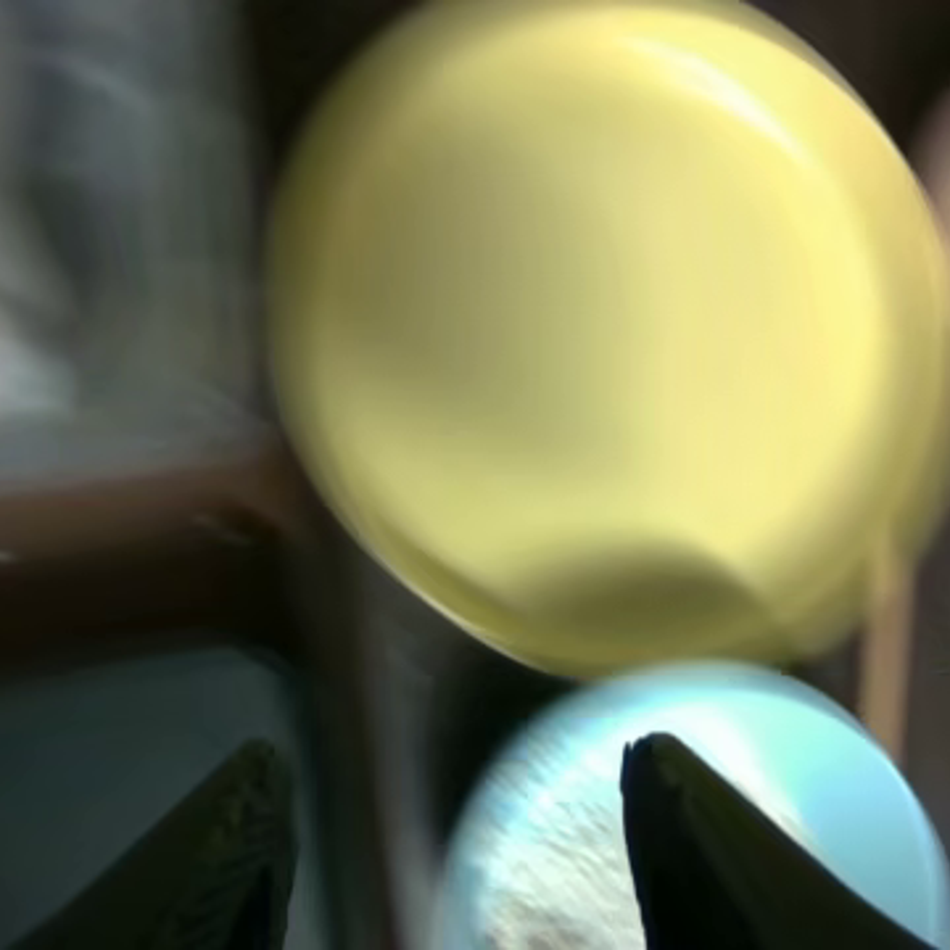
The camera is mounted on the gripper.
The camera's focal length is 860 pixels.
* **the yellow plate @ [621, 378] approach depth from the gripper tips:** 0.159 m
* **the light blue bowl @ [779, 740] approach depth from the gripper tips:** 0.094 m
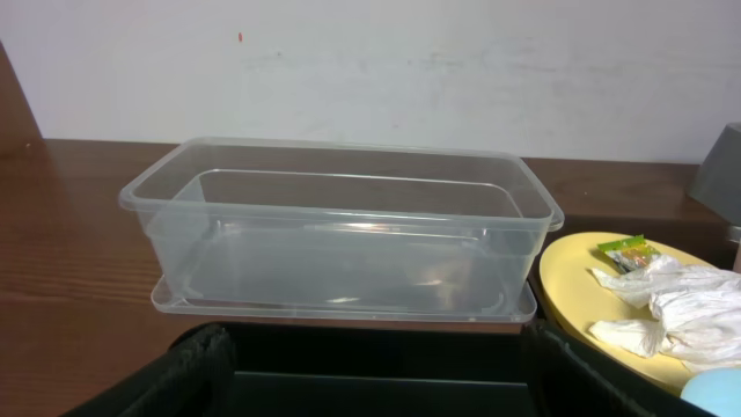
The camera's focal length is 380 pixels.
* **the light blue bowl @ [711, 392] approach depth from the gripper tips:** 0.073 m
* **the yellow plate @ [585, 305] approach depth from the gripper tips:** 0.186 m
